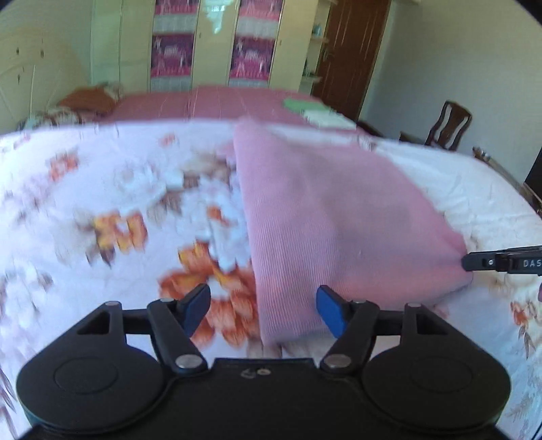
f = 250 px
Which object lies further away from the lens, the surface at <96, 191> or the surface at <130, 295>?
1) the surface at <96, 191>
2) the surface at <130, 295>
1
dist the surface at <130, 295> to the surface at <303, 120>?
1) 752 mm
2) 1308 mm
2
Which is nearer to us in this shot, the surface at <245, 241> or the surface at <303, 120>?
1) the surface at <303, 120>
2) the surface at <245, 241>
2
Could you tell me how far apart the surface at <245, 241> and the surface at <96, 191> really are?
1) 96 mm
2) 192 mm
2
